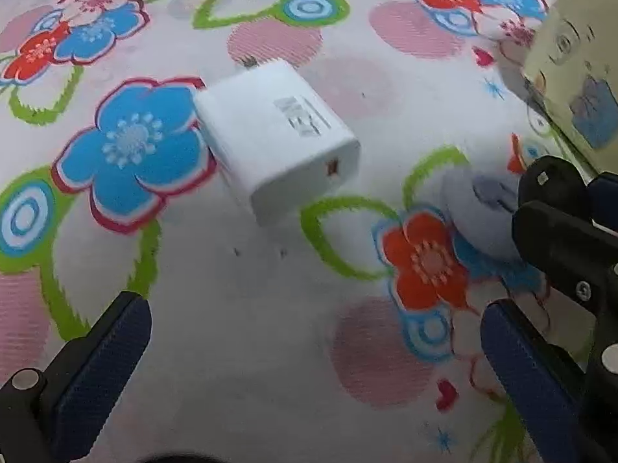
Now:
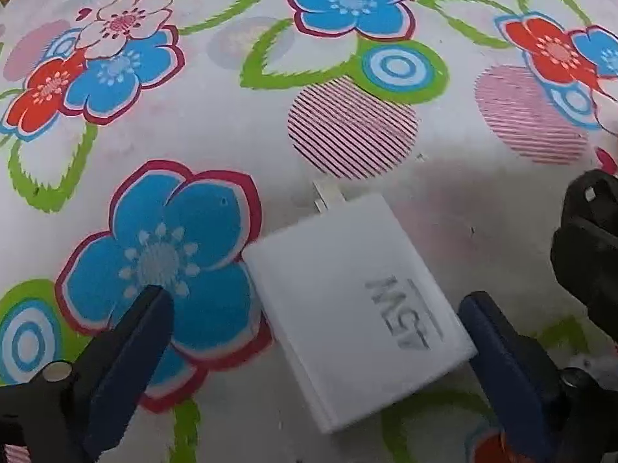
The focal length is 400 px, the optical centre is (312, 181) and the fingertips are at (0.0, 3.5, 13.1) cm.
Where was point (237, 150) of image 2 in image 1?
[190, 65]
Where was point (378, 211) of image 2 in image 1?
[283, 66]
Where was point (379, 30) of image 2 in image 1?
out of view
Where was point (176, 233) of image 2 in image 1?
[146, 118]
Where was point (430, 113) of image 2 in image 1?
[333, 32]
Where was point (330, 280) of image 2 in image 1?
[250, 104]
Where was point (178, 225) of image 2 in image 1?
[147, 113]
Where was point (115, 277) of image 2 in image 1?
[99, 151]
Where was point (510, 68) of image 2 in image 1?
[401, 2]
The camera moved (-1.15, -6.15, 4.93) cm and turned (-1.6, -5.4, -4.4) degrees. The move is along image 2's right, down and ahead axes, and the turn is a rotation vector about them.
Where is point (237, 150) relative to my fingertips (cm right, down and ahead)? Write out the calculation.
In image 1: (190, 65)
Lens distortion: too large to triangulate
Depth ≈ 16.0 cm
Right of the camera = (x − centre x) × depth ÷ focal length = (237 − 312) × 16.0 ÷ 400 = -3.0 cm
Down from the camera = (y − centre y) × depth ÷ focal length = (150 − 181) × 16.0 ÷ 400 = -1.2 cm
From the fingertips = (right, down, depth) − fingertips = (-3.0, -1.2, 16.0) − (0.0, 3.5, 13.1) = (-3.0, -4.7, 2.9) cm
Is that point where the fingertips would close? no
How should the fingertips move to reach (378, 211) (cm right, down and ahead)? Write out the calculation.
In image 1: (283, 66)
Lens distortion: small
With the camera's turn undone = (283, 66) rotated by (1.6, 5.4, 4.4) degrees = (330, 54)
Disparity in y = 54 − 211 = -157 px
Pixels from centre = 54 − 181 = -127 px
Depth = (focal length × move down − pixels from centre × move ahead) ÷ disparity = (400 × (-6.15) − (-127) × 4.93) ÷ (-157) = (-2460 − (-626.11)) ÷ (-157) = -1833.89 ÷ (-157) = 11.7 cm
Right of the camera = (x − centre x) × depth ÷ focal length = (378 − 312) × 11.7 ÷ 400 = 1.9 cm
Down from the camera = (y − centre y) × depth ÷ focal length = (211 − 181) × 11.7 ÷ 400 = 0.9 cm
From the fingertips = (right, down, depth) − fingertips = (1.9, 0.9, 11.7) − (0.0, 3.5, 13.1) = (1.9, -2.6, -1.4) cm
Is that point where the fingertips would close? no
